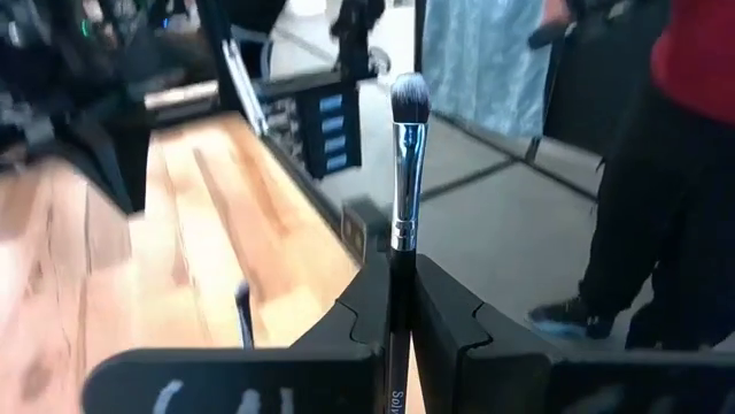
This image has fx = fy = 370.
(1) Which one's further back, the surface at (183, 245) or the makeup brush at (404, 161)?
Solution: the surface at (183, 245)
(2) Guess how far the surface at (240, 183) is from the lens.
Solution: around 46.1 cm
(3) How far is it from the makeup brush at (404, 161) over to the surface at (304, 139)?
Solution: around 65.6 cm
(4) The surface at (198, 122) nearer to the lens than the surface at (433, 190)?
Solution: yes
